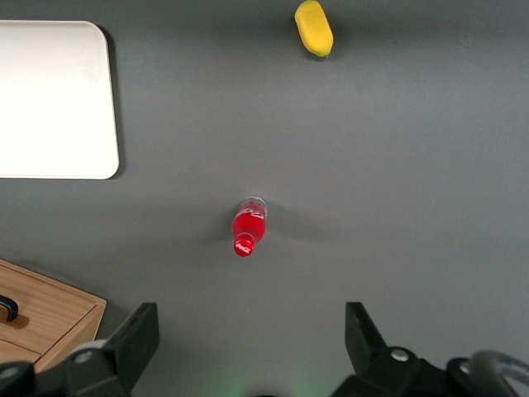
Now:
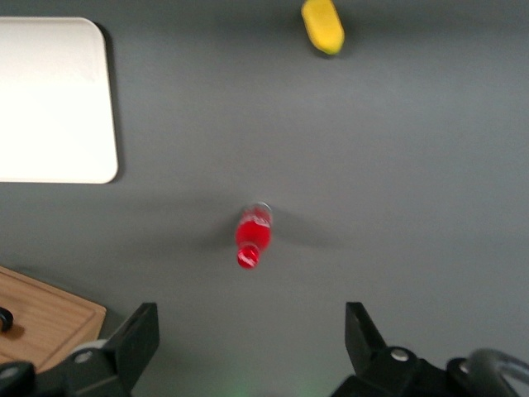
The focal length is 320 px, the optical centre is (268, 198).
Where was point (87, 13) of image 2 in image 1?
[90, 17]
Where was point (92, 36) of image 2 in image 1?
[95, 39]
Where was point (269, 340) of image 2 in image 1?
[265, 331]
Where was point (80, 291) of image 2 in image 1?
[81, 284]
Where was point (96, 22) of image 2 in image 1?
[99, 25]
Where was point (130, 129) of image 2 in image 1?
[131, 127]
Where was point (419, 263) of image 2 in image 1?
[407, 255]
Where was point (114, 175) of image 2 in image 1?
[115, 171]
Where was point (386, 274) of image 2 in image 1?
[376, 265]
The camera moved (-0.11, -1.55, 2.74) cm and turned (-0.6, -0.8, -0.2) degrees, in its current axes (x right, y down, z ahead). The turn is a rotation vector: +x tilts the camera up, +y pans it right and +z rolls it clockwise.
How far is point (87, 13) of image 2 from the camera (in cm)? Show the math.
Match in image 1: (90, 17)
Lens distortion: small
With the camera's turn undone = (90, 17) rotated by (0.6, 0.8, 0.2) degrees = (95, 13)
Shift in x = 95 - 87 = 8 px, too small to triangulate
Depth by eye ≈ 50.3 cm
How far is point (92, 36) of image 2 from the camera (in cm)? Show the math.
Match in image 1: (95, 39)
Lens distortion: small
With the camera's turn undone = (95, 39) rotated by (0.6, 0.8, 0.2) degrees = (100, 35)
Shift in x = 100 - 92 = 8 px, too small to triangulate
Depth by eye ≈ 50.8 cm
